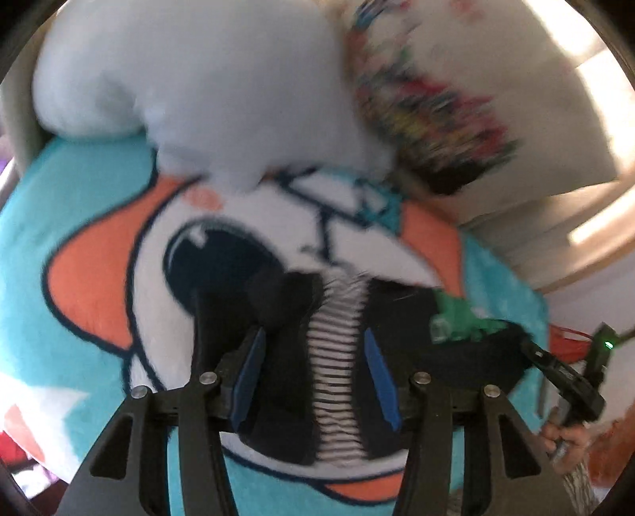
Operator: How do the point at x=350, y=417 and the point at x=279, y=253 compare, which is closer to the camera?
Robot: The point at x=350, y=417.
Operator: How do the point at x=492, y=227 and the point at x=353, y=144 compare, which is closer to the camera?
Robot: The point at x=353, y=144.
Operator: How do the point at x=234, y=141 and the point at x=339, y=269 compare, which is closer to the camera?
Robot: The point at x=234, y=141.
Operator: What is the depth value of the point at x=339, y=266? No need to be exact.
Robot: About 215 mm.
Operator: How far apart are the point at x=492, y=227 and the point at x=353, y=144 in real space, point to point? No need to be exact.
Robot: About 328 mm.
